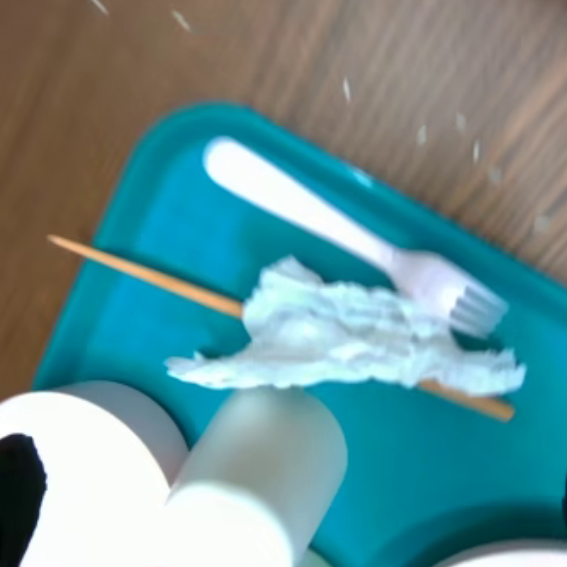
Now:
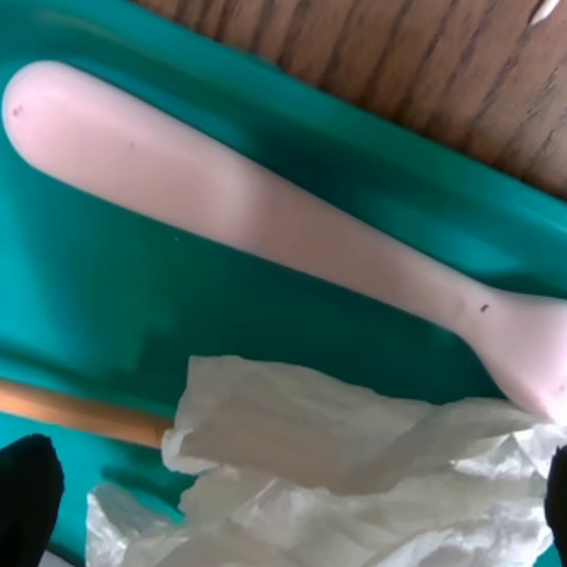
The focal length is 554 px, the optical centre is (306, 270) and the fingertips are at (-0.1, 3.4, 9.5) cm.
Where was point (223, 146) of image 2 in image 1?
[292, 179]
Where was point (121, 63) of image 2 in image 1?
[257, 141]
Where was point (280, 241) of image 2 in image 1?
[311, 220]
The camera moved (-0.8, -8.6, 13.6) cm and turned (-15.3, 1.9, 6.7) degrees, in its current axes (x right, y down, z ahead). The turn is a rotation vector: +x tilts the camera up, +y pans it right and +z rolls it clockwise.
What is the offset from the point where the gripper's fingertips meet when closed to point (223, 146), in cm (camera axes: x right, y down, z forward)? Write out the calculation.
Match in image 1: (292, 179)
Lens distortion: small
With the camera's turn undone = (292, 179) rotated by (15.3, -1.9, -6.7) degrees = (251, 20)
Parallax in y = 20 - 146 = -126 px
Pixels from centre = 20 - 270 = -250 px
Depth = (focal length * move down - pixels from centre * move ahead) / parallax = (554 * (-8.6) - (-250) * 13.6) / (-126) = (-4764.4 - (-3400)) / (-126) = -1364.4 / (-126) = 10.8 cm
Right of the camera = (x - centre x) * depth / focal length = (223 - 306) * 10.8 / 554 = -1.6 cm
Down from the camera = (y - centre y) * depth / focal length = (146 - 270) * 10.8 / 554 = -2.4 cm
Offset = (right, down, depth) - fingertips = (-1.6, -2.4, 10.8) - (-0.1, 3.4, 9.5) = (-1.5, -5.8, 1.3) cm
Is that point where the fingertips would close? no
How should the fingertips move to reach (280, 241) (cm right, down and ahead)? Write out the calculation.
Match in image 1: (311, 220)
Lens distortion: small
With the camera's turn undone = (311, 220) rotated by (15.3, -1.9, -6.7) degrees = (277, 64)
Parallax in y = 64 - 241 = -177 px
Pixels from centre = 64 - 270 = -206 px
Depth = (focal length * move down - pixels from centre * move ahead) / parallax = (554 * (-8.6) - (-206) * 13.6) / (-177) = (-4764.4 - (-2801.6)) / (-177) = -1962.8 / (-177) = 11.1 cm
Right of the camera = (x - centre x) * depth / focal length = (280 - 306) * 11.1 / 554 = -0.5 cm
Down from the camera = (y - centre y) * depth / focal length = (241 - 270) * 11.1 / 554 = -0.6 cm
Offset = (right, down, depth) - fingertips = (-0.5, -0.6, 11.1) - (-0.1, 3.4, 9.5) = (-0.4, -4.0, 1.6) cm
Is that point where the fingertips would close? no
